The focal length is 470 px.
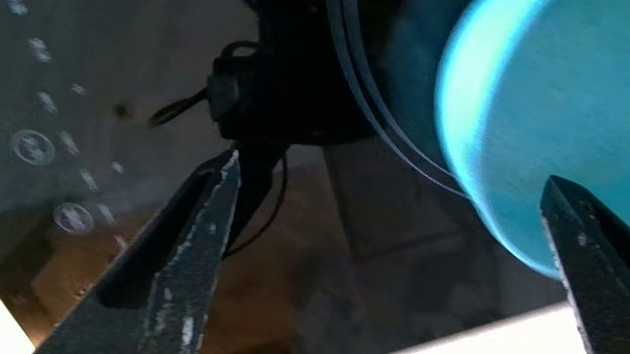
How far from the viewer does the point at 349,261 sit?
8.21 inches

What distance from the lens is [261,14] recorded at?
0.544ft

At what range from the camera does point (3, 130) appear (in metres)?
0.17

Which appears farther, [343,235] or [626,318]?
[343,235]

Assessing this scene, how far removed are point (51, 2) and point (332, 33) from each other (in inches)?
3.64

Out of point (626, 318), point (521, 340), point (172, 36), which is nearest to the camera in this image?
point (626, 318)

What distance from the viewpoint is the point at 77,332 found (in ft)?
0.23

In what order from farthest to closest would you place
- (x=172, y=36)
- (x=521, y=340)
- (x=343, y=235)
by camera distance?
(x=521, y=340)
(x=343, y=235)
(x=172, y=36)

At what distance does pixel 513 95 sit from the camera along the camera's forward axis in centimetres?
17.5

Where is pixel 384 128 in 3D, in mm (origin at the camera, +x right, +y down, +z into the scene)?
(28, -20, 186)

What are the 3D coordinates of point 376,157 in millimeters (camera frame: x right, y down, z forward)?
(25, -8, 190)

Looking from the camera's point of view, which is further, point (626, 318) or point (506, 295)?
point (506, 295)

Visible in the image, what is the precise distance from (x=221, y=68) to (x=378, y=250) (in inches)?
4.02

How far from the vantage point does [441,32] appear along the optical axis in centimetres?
17.3

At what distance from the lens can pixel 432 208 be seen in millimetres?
202

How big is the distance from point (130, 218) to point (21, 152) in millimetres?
44

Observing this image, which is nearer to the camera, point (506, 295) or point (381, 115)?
point (381, 115)

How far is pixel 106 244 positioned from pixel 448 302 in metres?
0.16

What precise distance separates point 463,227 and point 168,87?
137 millimetres

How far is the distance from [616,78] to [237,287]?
0.18 metres

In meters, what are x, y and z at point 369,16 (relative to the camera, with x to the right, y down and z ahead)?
(0.020, -0.058, 0.169)

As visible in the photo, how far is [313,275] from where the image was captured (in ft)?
0.69

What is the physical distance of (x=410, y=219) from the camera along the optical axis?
0.20 metres
